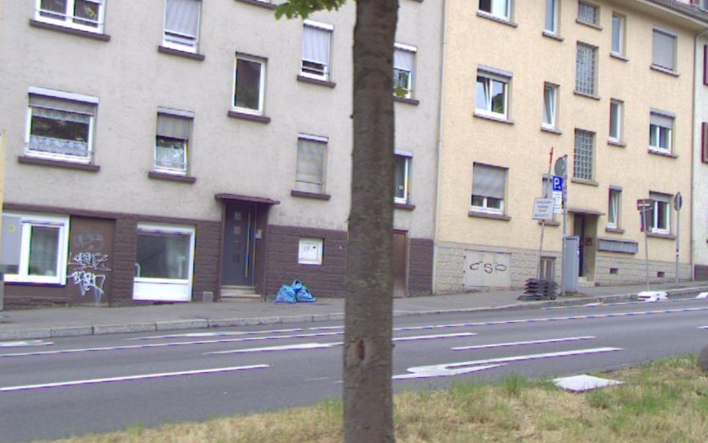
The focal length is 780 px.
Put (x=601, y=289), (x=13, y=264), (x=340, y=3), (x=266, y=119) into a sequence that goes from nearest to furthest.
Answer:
1. (x=340, y=3)
2. (x=13, y=264)
3. (x=266, y=119)
4. (x=601, y=289)

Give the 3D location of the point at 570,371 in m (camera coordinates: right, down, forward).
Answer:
(2.03, 1.36, 7.54)

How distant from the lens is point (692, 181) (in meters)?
31.7

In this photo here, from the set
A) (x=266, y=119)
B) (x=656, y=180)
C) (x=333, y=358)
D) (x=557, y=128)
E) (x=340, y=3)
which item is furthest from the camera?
(x=656, y=180)

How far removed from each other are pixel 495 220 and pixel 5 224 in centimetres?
1553

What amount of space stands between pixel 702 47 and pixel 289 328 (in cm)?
2554

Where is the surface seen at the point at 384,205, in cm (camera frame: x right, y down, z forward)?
(14, -7, 389)

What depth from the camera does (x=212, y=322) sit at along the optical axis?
15.0 meters

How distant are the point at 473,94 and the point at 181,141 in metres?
12.7

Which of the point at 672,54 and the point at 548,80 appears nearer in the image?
the point at 548,80

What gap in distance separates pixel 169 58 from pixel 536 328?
1095cm

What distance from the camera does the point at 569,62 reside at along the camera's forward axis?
27540mm

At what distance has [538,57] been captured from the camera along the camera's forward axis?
26559 millimetres

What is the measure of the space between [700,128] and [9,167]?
26161 millimetres

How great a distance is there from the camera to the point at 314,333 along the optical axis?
1212cm

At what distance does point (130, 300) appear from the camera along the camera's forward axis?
17.9m

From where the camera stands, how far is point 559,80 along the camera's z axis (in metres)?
27.1

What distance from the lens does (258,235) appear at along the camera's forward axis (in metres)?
20.2

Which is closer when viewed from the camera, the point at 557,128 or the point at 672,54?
the point at 557,128

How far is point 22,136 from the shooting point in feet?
55.4

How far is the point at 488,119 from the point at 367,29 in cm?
2175

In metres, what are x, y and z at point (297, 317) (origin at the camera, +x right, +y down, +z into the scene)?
(-1.17, 1.89, 15.93)

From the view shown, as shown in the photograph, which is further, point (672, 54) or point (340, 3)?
point (672, 54)
